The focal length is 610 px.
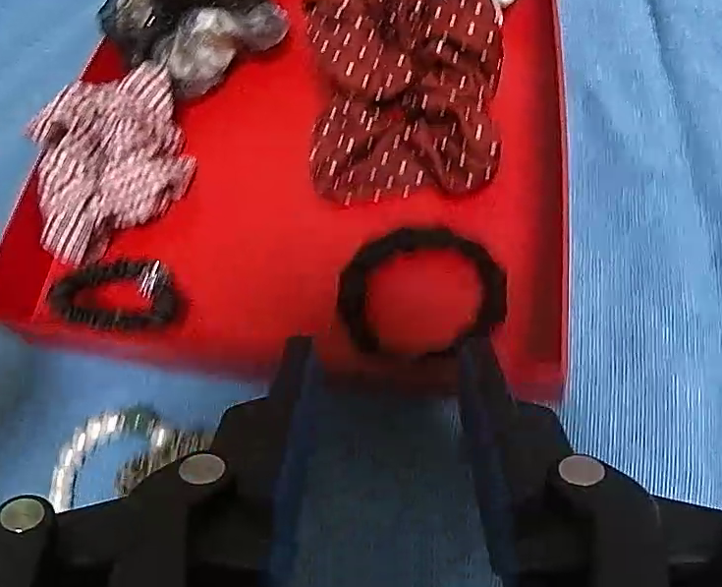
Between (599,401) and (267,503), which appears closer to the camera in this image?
(267,503)

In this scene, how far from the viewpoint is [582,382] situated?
0.183 metres

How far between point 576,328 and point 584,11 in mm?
156

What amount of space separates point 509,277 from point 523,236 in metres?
0.017

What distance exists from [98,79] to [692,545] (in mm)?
319

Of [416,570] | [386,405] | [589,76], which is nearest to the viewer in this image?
[416,570]

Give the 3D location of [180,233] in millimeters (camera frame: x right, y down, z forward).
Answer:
(-78, -24, 253)

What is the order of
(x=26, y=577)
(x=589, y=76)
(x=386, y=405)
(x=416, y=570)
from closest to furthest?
1. (x=26, y=577)
2. (x=416, y=570)
3. (x=386, y=405)
4. (x=589, y=76)

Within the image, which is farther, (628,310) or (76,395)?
(76,395)

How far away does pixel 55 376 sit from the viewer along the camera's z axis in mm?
240

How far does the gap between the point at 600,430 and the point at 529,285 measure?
5.5 centimetres

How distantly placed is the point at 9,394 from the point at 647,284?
26.9 centimetres

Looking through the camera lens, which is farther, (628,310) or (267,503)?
(628,310)

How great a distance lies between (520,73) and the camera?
0.238 metres

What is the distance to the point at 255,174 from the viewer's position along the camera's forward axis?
0.838ft

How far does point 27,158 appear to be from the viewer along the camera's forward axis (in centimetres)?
31.6

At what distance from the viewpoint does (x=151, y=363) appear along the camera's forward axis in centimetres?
22.2

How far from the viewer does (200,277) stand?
0.239m

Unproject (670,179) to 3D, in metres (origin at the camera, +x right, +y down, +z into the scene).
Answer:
(0.115, -0.039, 0.200)

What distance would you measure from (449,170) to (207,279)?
105 mm

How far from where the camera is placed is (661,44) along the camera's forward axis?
8.87 inches

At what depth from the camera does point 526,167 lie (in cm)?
21.8

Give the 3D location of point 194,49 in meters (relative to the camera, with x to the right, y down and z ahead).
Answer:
(-0.083, -0.116, 0.269)
